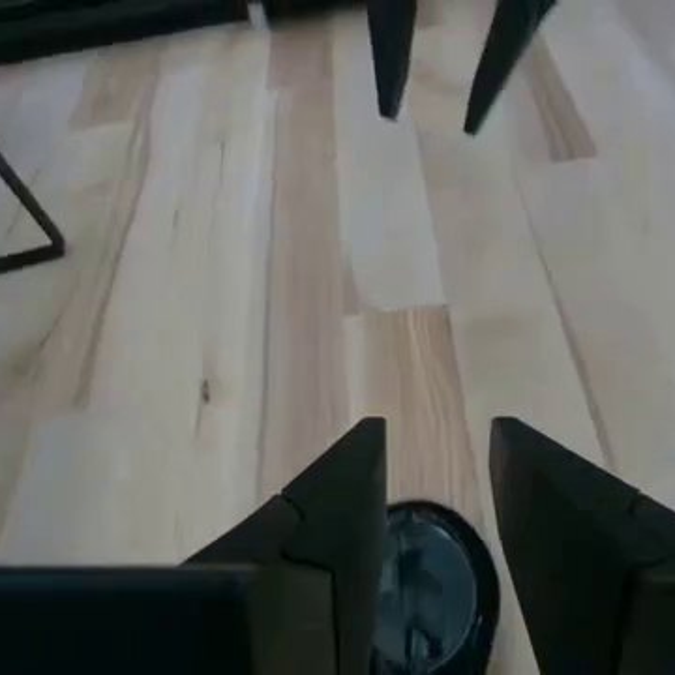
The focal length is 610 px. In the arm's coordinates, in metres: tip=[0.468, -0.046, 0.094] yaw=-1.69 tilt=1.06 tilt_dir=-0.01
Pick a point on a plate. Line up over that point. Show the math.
Plate: pixel (420, 565)
Where the gripper would land: (480, 604)
Gap right in the image: about -0.017 m
Gap up in the image: about 0.012 m
Image right, in the arm's axes = (cos(yaw), sin(yaw)) = (cos(-1.69), sin(-1.69)) = (-0.119, -0.993)
Image up, in the arm's axes = (-sin(yaw), cos(yaw)) = (0.993, -0.119)
Move = gap right * image right + gap up * image up = -0.017 * (-0.119, -0.993) + 0.012 * (0.993, -0.119) = (0.014, 0.015) m
New position = tip + move = (0.468, -0.046) + (0.014, 0.015) = (0.482, -0.031) m
Length of the move = sqrt(0.014^2 + 0.015^2) = 0.021 m
Lined up to begin with (within 0.02 m)? 0.021 >= 0.02, so no
